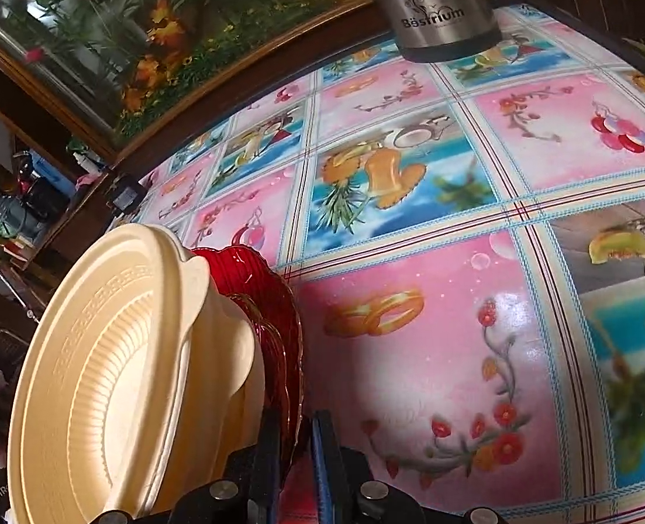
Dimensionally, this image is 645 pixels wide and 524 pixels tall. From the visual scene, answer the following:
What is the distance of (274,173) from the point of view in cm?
34.1

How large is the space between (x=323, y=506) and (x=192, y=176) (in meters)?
0.478

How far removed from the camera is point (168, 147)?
1311 millimetres

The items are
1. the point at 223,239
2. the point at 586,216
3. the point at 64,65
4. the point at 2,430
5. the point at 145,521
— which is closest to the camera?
the point at 145,521

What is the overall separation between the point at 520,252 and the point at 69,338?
24.7cm

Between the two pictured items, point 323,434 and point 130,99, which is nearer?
point 323,434

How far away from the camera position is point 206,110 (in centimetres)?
120.2

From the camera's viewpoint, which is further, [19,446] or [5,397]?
[5,397]

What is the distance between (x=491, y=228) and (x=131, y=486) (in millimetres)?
194

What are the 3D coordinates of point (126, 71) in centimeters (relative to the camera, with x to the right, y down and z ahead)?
(-72.9, -79.3, 112.2)

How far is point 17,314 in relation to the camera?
2.655 m

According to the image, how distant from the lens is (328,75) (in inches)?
17.89

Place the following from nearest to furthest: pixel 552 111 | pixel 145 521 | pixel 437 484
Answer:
pixel 145 521
pixel 437 484
pixel 552 111

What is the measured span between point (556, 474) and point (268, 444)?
0.107 meters

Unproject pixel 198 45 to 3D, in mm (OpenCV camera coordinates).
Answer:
(-415, -810, 1082)

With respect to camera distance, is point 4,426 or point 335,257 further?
point 4,426

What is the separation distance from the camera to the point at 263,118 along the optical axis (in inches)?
18.35

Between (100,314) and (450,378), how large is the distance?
18.5 cm

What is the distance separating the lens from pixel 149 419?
7.7cm

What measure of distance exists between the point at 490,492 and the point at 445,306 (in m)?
0.088

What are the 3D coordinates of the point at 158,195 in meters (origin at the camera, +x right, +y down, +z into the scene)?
(-0.253, -0.113, 0.519)

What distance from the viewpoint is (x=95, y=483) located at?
0.422 ft

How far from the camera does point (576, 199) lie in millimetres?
162
